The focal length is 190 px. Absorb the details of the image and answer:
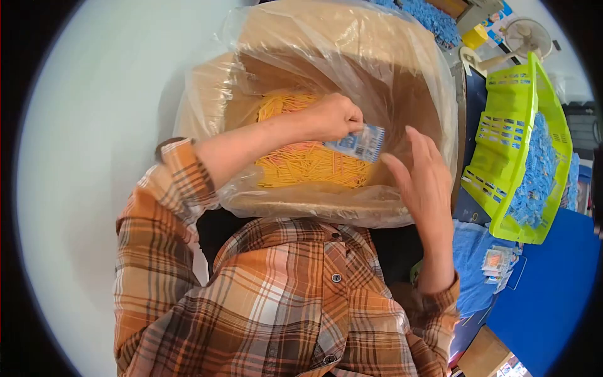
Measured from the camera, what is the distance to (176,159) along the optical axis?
0.166 meters

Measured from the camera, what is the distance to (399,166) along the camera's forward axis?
0.787 feet

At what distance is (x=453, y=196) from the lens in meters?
0.327

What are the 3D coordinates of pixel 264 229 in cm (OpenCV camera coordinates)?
(-8.3, 6.5, 31.7)

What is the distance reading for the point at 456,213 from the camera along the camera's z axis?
13.74 inches

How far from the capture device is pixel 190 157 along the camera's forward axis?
17.4 centimetres

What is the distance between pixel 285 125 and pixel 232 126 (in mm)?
123

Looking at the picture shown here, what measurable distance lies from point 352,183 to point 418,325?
38.5 centimetres

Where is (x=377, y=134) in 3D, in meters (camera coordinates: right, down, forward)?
(0.106, -0.094, 0.301)

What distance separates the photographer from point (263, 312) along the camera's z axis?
0.528 ft

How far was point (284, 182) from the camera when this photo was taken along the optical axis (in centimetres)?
49.4

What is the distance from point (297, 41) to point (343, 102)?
0.441ft

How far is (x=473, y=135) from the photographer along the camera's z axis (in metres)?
0.319

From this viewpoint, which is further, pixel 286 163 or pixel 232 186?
pixel 286 163

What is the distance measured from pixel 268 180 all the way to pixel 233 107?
9.43 inches

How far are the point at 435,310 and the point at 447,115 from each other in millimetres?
316

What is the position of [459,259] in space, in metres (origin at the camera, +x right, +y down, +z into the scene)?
(0.371, 0.176, 0.368)

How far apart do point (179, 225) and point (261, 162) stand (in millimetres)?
343

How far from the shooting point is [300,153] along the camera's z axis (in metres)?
0.497
